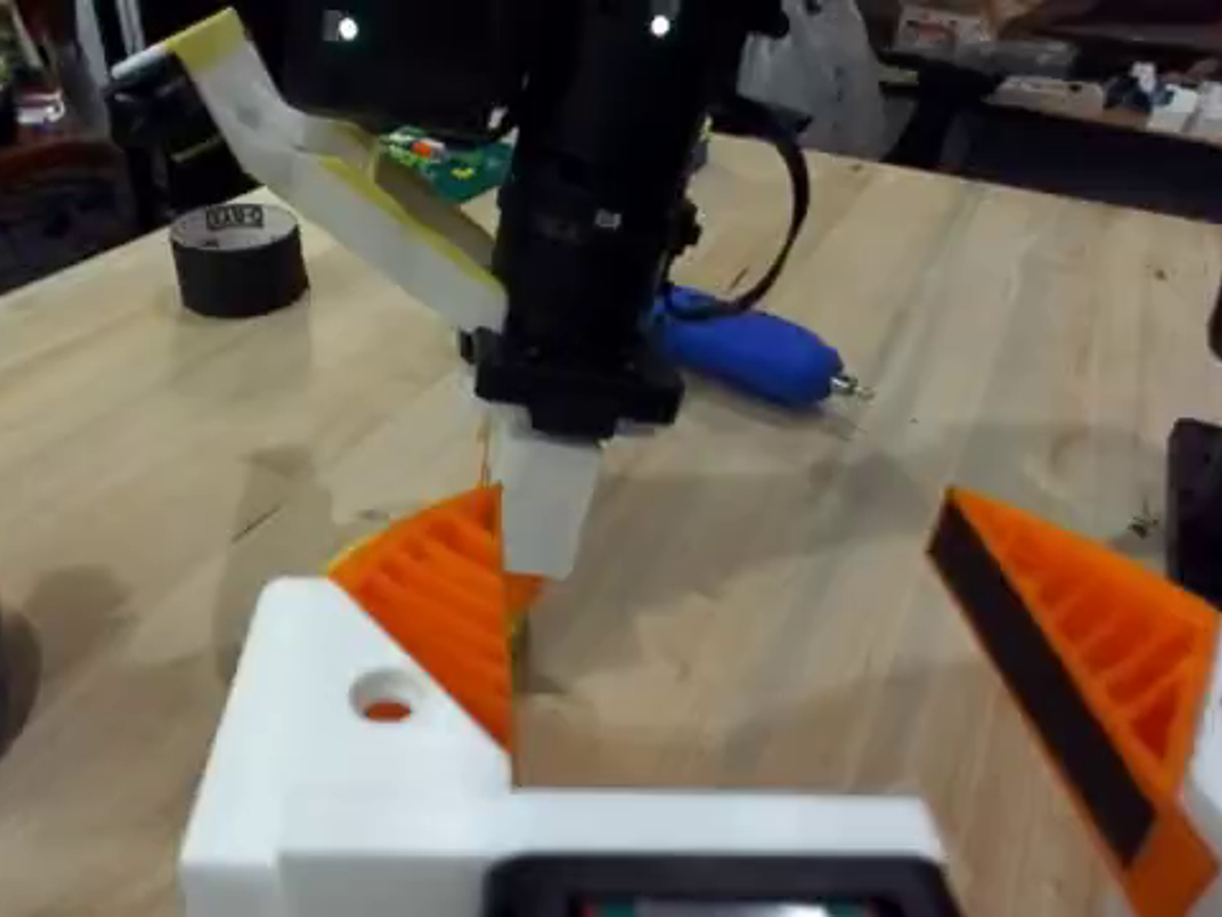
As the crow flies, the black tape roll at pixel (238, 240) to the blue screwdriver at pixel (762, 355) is 0.345 m.
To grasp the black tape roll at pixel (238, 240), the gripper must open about 0.081 m.
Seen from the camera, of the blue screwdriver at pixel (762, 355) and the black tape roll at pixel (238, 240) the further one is the black tape roll.
